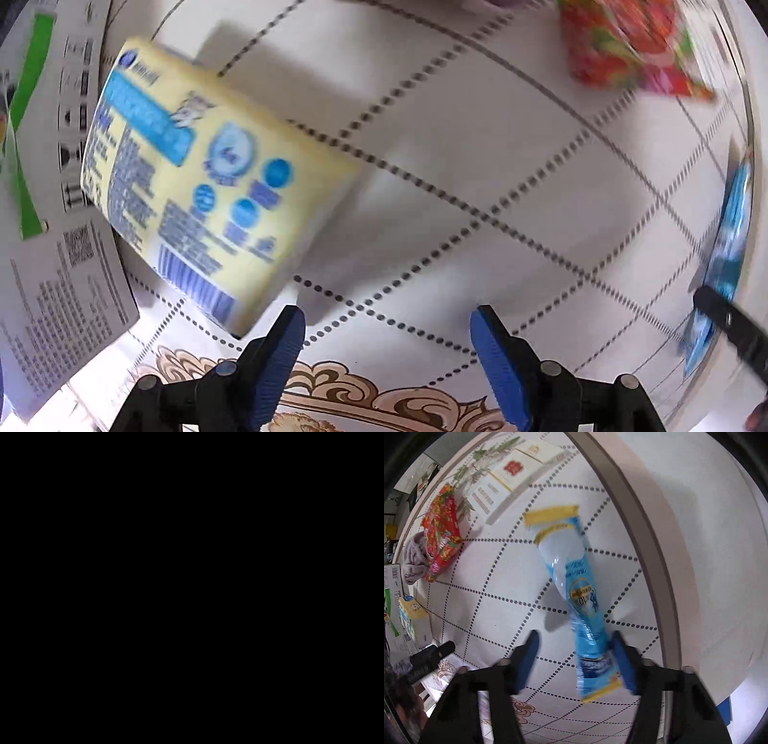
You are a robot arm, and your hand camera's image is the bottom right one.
How far does the camera sit from pixel (x=487, y=506)? Estimated at 13.6 cm.
Depth of pixel (x=472, y=543) from the viewer? Looks like 15.7 cm.
From the camera, how far is pixel (x=484, y=519)? The camera is 14.0 cm from pixel (x=484, y=519).
How much farther into the scene does pixel (x=450, y=551) lie than pixel (x=687, y=515)? 3.5 cm more distance.
